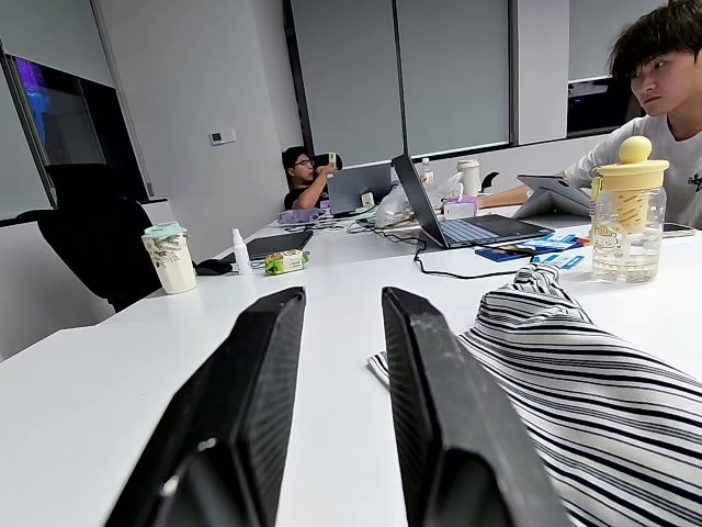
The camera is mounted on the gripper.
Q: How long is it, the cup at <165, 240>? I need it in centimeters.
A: 14.5 cm
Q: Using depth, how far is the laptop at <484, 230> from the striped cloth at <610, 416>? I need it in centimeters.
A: 69.4 cm
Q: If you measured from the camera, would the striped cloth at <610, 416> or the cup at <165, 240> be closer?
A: the striped cloth
